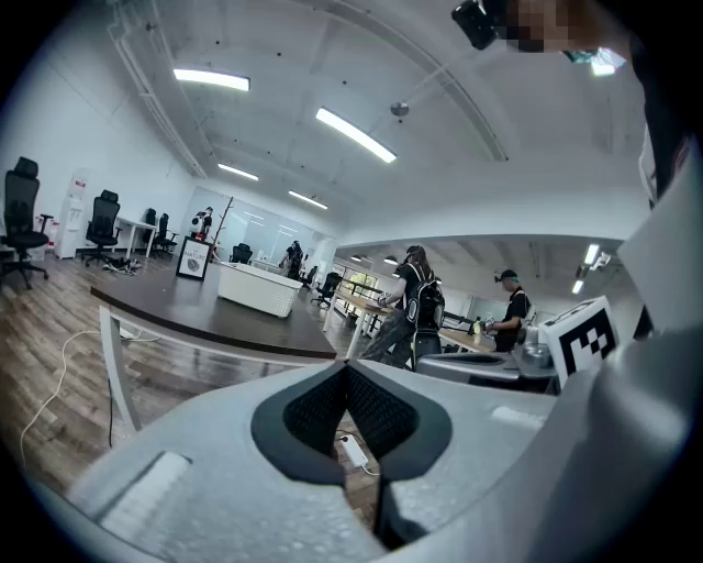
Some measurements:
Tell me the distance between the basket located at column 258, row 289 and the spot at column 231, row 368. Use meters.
1.09 m

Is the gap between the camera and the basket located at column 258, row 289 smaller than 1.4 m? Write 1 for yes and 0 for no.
1

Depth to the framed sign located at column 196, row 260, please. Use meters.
0.68 m

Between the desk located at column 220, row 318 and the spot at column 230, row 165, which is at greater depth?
the spot at column 230, row 165

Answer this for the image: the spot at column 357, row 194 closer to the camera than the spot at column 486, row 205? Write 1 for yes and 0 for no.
0

